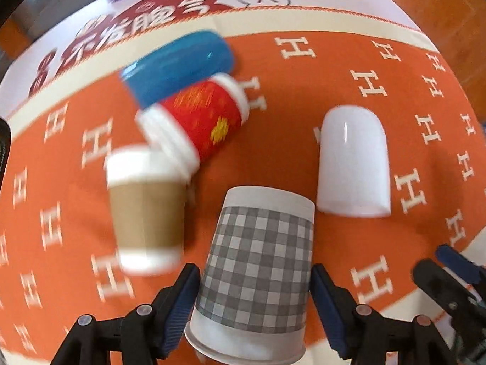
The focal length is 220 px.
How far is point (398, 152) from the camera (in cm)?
22.0
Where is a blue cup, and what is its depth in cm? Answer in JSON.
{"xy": [179, 64], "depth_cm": 15.4}
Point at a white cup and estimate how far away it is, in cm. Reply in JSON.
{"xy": [353, 162], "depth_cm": 15.6}
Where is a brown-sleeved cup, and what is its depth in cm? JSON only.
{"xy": [145, 208], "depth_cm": 13.6}
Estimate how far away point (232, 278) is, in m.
0.095
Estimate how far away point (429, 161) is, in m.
0.224
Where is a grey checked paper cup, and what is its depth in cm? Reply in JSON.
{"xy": [257, 268], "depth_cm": 9.5}
